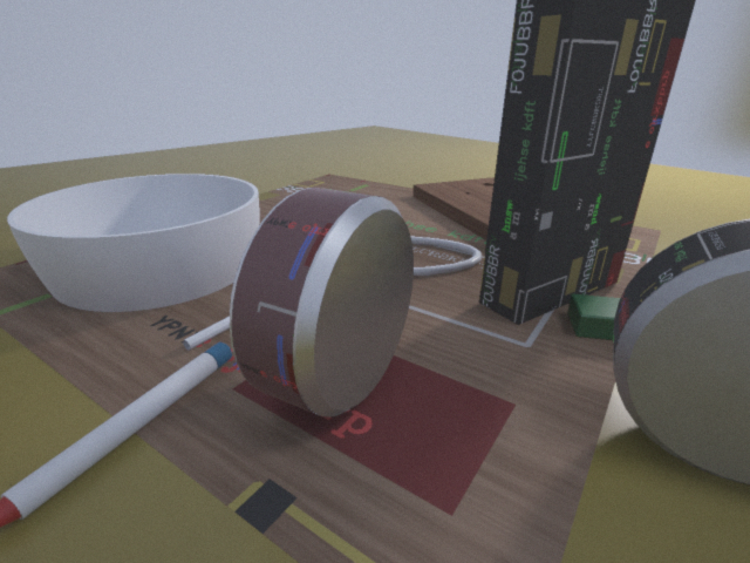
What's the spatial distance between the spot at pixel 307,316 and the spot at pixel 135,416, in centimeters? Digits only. 8.7
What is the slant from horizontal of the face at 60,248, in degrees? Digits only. 87
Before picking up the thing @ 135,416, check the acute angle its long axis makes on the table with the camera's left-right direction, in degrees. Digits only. 64
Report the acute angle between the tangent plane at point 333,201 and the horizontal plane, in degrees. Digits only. 6
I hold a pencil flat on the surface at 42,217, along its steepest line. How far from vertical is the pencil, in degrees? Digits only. 5
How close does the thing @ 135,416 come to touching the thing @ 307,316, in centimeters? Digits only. 3.5
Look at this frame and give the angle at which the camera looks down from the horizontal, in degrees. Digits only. 26
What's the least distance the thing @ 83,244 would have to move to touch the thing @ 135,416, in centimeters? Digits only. 6.2
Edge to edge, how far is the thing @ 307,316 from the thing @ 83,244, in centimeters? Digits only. 8.9
